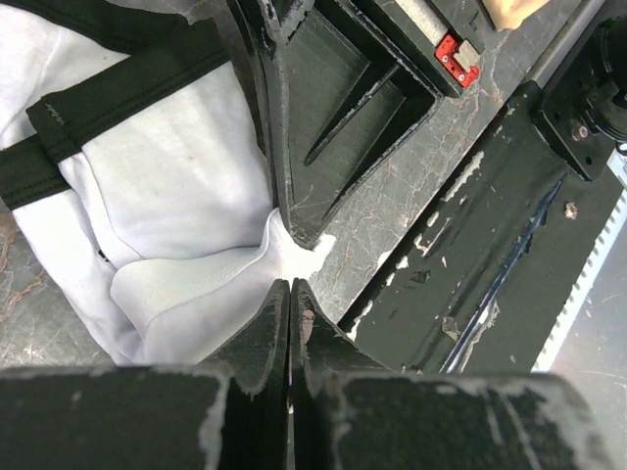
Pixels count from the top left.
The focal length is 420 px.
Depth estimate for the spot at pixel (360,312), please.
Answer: About 22.0 cm from the camera.
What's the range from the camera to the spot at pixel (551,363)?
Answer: Depth: 27.2 cm.
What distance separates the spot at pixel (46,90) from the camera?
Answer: That's 15.4 cm.
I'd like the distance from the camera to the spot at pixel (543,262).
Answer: It's 27.7 cm away.
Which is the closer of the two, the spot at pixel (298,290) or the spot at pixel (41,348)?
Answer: The spot at pixel (298,290) is closer.
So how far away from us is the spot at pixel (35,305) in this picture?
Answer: Maybe 15.8 cm.
